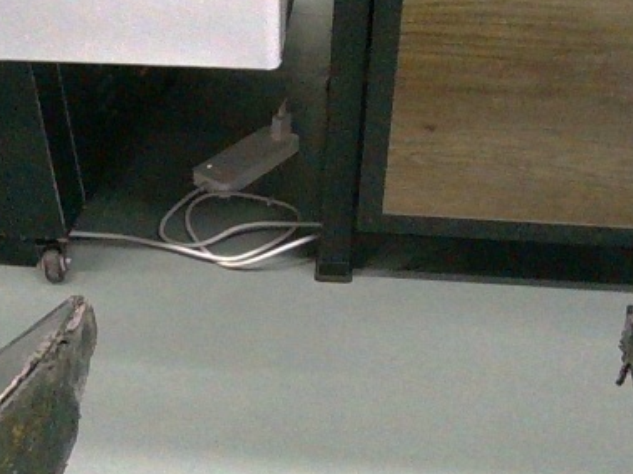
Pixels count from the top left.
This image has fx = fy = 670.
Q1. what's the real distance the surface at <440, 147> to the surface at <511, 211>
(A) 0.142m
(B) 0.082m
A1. A

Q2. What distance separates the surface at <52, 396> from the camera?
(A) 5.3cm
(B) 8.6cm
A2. B

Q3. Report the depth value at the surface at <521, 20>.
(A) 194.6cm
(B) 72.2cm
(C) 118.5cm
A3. B

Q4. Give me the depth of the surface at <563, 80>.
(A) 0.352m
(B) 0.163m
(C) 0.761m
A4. C

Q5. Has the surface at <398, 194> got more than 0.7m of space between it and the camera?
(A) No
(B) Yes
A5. B

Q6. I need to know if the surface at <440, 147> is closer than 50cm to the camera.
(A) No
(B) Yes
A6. A

